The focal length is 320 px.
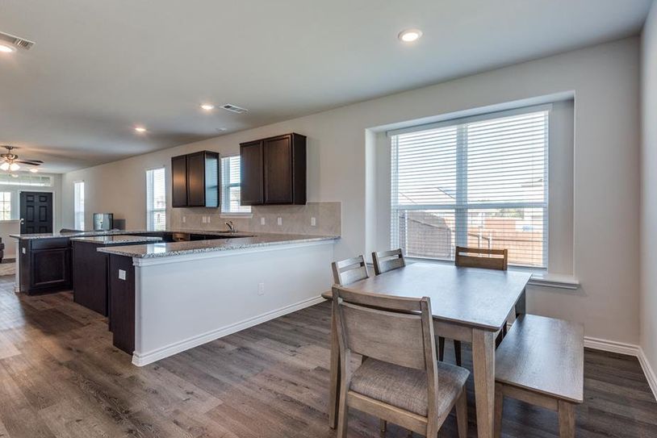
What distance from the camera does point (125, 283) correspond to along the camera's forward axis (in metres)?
2.65

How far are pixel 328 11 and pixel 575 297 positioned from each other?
311 centimetres

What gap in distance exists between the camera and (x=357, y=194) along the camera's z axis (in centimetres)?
414

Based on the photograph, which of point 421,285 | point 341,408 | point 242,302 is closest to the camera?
point 341,408

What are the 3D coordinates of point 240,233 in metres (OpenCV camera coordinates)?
(-1.38, 0.22, 5.02)

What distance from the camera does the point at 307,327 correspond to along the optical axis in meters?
3.39

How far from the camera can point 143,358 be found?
8.23 feet

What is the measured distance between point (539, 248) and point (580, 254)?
39 cm

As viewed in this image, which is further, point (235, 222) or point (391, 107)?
point (235, 222)

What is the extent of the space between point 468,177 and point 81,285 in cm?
486

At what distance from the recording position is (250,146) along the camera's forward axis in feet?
15.9

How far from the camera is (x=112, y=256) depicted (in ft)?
9.29

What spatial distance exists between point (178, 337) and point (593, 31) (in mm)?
4181

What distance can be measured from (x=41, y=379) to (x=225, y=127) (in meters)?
3.99

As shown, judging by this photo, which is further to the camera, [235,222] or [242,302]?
[235,222]

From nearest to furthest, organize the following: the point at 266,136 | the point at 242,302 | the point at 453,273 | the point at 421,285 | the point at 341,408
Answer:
the point at 341,408 → the point at 421,285 → the point at 453,273 → the point at 242,302 → the point at 266,136

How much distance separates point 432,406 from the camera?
4.08ft

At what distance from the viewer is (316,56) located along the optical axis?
9.48 feet

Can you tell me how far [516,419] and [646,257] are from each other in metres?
1.62

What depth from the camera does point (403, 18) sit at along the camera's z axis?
2318 mm

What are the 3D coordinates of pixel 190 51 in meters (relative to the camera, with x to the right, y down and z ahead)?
(-1.19, -1.45, 2.74)

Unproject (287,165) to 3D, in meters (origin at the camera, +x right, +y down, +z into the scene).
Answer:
(-0.57, -0.74, 4.46)

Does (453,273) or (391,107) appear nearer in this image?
(453,273)
